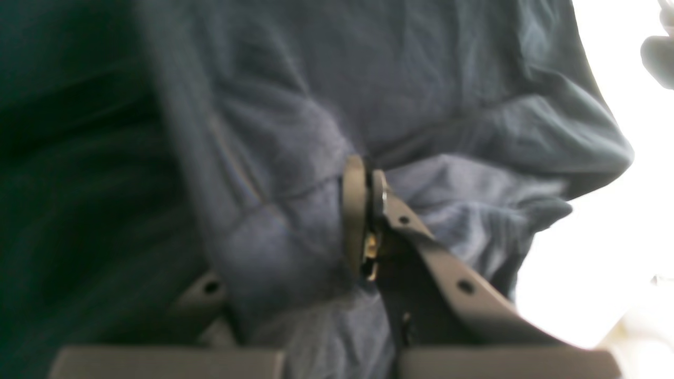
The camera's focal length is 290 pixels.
Relative to the camera, is the surface at <473, 282> nearer than the surface at <470, 358>? Answer yes or no.
Answer: No.
Please report the distance between the lens and the surface at <511, 319>. In cm, please. No need to be exact.
Answer: 5 cm.
From where this photo was taken, how far away is the surface at <471, 325>? In cm, please. No need to be exact.
Answer: 5 cm.
Is the surface at <446, 286> at less than 10 cm from the camera? Answer yes or no.
Answer: Yes.
